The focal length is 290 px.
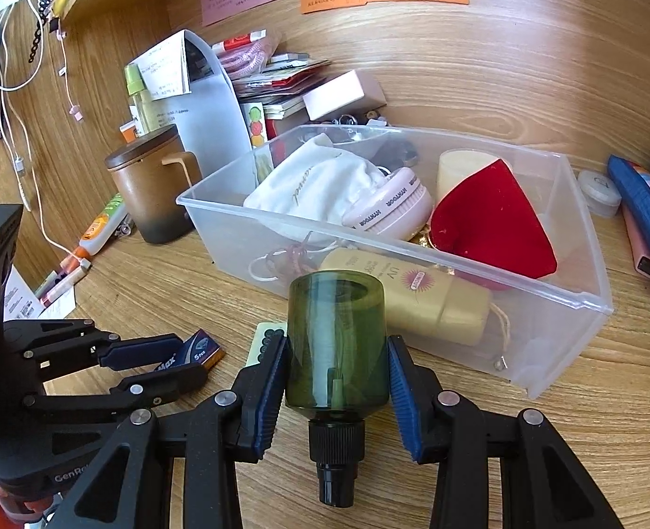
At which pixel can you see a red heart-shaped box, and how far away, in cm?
(490, 223), 14.6 cm

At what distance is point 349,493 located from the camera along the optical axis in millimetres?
84

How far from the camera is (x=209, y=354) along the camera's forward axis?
0.535ft

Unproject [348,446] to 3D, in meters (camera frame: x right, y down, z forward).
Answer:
(0.008, 0.064, 0.087)

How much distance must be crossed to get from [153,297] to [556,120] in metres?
0.466

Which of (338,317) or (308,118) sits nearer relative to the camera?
(338,317)

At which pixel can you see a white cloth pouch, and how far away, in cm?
(315, 185), 22.8 cm

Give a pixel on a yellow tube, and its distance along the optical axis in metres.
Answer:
[414,298], 0.125 metres

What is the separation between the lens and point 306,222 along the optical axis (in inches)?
5.18

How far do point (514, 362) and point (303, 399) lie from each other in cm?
10.2

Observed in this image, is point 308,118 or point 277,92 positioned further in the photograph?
point 308,118

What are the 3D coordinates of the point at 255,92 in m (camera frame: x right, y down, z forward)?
(-0.077, -0.186, 0.269)

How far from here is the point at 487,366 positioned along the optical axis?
0.128m

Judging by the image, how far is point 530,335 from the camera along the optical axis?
0.095m

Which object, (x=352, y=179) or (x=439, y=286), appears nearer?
(x=439, y=286)

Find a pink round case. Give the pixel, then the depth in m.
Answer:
(391, 204), 0.166 m

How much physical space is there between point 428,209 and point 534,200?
112 mm

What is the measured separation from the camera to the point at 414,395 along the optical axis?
77mm

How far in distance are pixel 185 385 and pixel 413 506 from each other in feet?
0.441

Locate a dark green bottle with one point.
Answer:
[336, 341]

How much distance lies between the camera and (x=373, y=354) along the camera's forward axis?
100 mm

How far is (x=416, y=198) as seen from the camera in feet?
0.549

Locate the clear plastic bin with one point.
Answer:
(568, 336)
